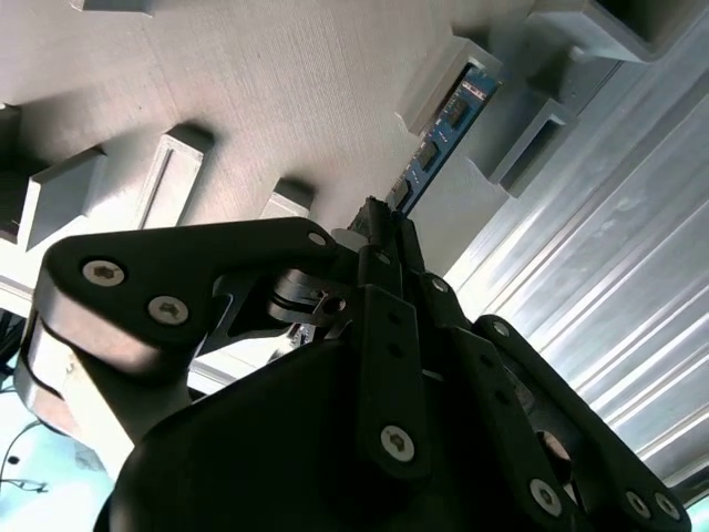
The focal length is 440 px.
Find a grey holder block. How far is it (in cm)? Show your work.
Location: (183, 149)
Edge pixels: (150, 171), (192, 190)
Apparent size = √((192 − 150)² + (190 − 171)²) = 46 px
True size ≈ 1.8 cm
Depth = focal length × true size ÷ apparent size = 440 × 1.8 ÷ 46 = 17.2 cm
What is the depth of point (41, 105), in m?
0.175
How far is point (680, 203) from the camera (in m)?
0.197
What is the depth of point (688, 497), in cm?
28.0
